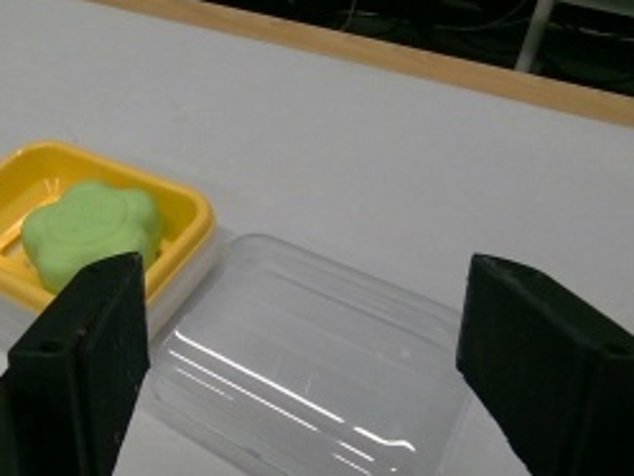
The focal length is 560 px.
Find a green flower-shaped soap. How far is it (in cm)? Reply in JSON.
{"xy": [100, 225], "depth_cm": 25.0}
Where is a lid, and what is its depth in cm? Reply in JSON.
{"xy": [304, 378], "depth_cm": 24.4}
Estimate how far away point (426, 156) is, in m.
0.34
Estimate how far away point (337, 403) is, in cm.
23.5
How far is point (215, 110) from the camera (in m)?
0.39
